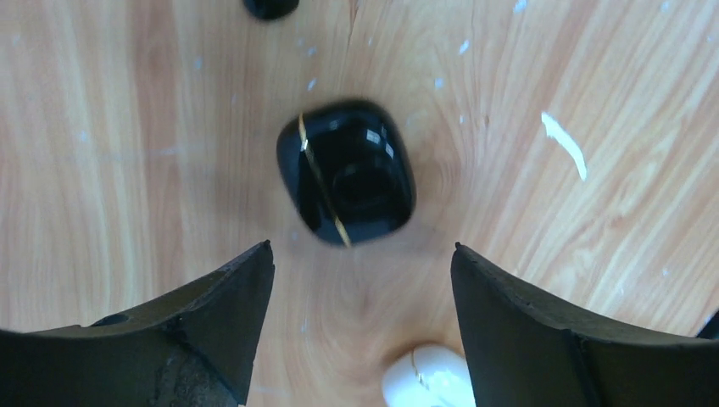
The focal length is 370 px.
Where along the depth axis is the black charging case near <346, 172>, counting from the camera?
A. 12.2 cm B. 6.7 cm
A.

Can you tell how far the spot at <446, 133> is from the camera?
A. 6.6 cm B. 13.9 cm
B.

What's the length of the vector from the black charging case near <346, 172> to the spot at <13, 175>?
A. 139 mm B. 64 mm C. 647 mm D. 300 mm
A.

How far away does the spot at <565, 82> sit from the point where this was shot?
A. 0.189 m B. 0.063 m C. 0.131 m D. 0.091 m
C.

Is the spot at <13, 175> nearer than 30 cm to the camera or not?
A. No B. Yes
B.

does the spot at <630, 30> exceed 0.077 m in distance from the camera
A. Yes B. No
A.

